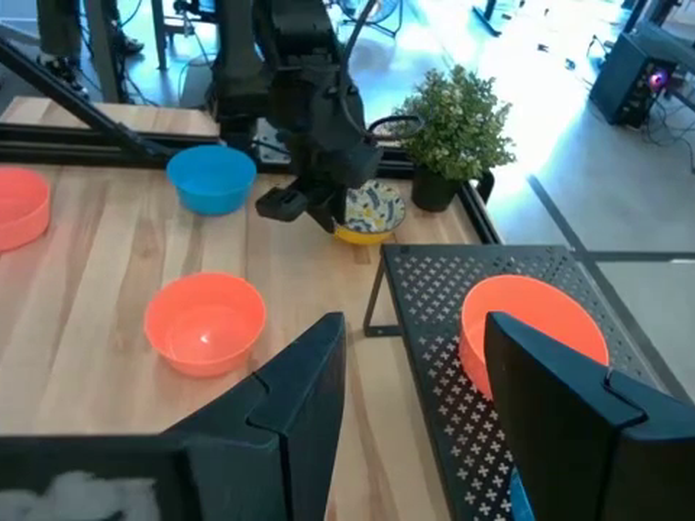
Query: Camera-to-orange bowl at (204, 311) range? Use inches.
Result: 20.7
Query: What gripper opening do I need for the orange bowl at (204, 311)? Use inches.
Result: 4.4
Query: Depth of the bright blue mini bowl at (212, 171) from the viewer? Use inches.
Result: 27.4
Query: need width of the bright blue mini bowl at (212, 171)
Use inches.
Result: 4.4
